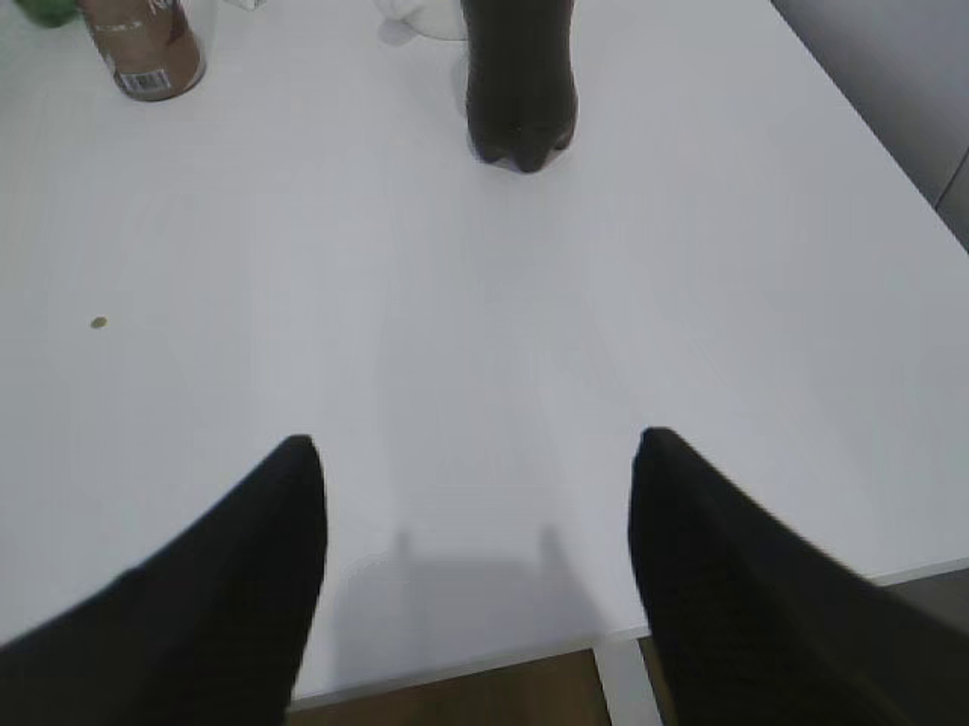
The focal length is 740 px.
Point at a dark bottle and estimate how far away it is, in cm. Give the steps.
Pixel: (518, 77)
Edges: (467, 88), (575, 83)
Size in pixels = √((575 − 467)² + (88 − 83)²) = 108 px
Real size ≈ 5.2 cm
Depth = focal length × real size ÷ size in pixels = 740 × 5.2 ÷ 108 = 35.6 cm
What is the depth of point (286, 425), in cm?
31.4
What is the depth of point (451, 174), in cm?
39.4
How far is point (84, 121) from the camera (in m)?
0.445
